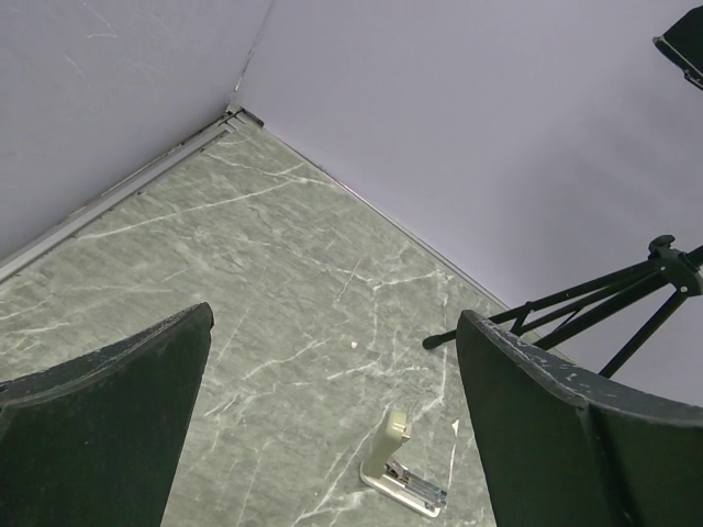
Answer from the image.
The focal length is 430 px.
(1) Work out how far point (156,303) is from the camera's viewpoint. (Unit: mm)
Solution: That's 451 mm.
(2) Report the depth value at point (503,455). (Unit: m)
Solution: 0.103 m from the camera.
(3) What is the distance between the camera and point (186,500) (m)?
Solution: About 0.363 m.
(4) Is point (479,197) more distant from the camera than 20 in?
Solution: Yes.
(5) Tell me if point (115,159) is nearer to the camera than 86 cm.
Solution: Yes.
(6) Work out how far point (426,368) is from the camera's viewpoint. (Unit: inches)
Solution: Roughly 24.0 in.
